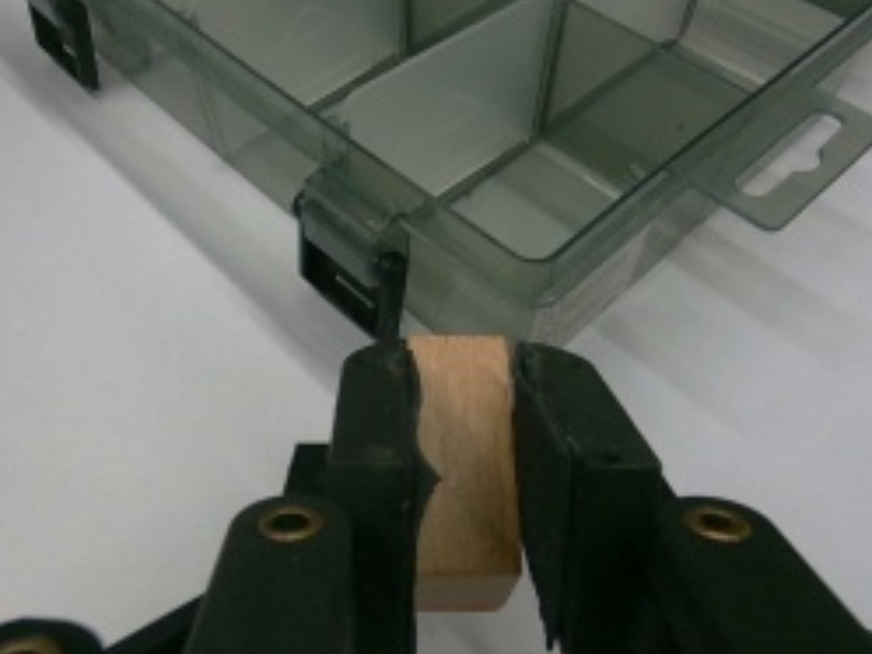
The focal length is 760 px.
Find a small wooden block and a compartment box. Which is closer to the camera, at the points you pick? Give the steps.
Small wooden block: at (467, 568), depth ≈ 8.9 cm
Compartment box: at (499, 103), depth ≈ 17.3 cm
Comparison: 8.9 < 17.3
Closer to the camera: small wooden block
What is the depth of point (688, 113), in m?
0.156
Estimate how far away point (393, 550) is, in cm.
7.2
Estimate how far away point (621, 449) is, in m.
0.074
